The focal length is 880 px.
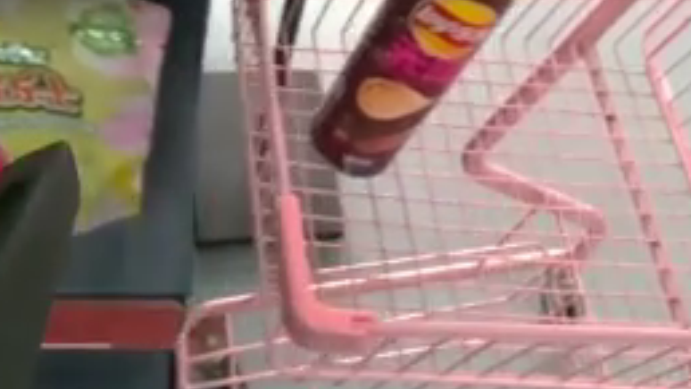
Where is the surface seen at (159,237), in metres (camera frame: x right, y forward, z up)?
(-0.142, 0.670, -0.033)

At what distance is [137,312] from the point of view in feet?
2.120

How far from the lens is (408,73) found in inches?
21.30

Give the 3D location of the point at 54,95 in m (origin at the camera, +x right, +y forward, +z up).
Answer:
(-0.185, 0.561, 0.062)

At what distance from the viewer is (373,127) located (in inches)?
23.02

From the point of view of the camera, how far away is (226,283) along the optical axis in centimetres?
121.4

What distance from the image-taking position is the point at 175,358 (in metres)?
1.027

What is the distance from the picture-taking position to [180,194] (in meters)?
0.689

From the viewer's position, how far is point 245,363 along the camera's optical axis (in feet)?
3.656

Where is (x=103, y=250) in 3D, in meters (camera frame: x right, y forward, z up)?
(-0.180, 0.654, -0.042)

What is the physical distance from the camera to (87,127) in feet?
1.894

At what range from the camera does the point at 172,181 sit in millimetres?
692
